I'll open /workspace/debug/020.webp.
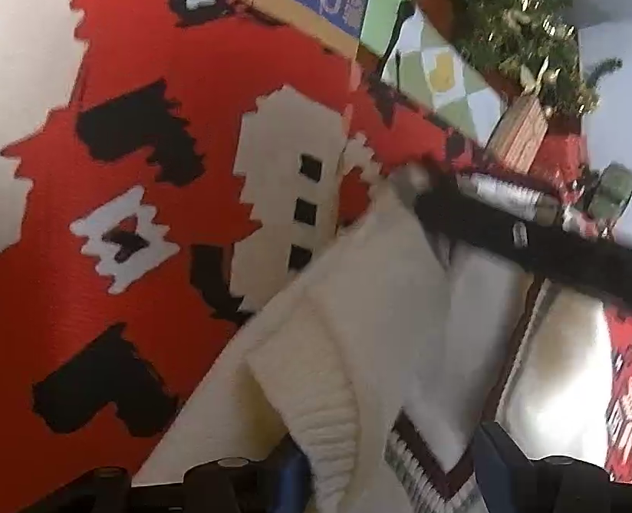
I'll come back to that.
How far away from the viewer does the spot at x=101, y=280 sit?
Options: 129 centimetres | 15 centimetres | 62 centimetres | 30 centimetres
15 centimetres
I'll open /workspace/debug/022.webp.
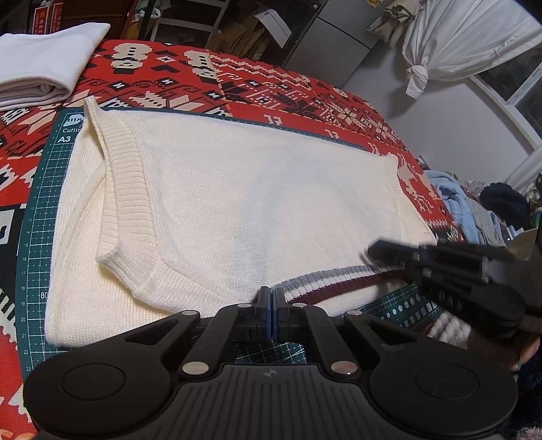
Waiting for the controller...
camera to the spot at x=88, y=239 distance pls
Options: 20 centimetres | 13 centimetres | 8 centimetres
13 centimetres
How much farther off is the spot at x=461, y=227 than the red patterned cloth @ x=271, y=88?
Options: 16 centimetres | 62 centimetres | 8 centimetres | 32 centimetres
8 centimetres
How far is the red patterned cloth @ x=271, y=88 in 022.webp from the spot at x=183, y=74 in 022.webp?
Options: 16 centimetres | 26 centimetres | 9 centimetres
16 centimetres
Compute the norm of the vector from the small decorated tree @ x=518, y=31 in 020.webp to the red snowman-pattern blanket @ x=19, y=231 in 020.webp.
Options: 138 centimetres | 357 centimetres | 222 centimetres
138 centimetres
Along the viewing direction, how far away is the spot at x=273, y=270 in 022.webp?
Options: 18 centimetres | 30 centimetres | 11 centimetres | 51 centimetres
18 centimetres
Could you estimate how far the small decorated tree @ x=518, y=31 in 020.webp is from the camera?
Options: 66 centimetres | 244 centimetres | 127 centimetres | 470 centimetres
127 centimetres
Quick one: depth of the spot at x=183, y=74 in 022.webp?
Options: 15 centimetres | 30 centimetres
30 centimetres
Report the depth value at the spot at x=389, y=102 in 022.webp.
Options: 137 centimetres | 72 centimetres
137 centimetres
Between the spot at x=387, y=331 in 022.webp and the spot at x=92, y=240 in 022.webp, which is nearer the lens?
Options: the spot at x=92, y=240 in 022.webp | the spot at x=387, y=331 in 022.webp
the spot at x=387, y=331 in 022.webp
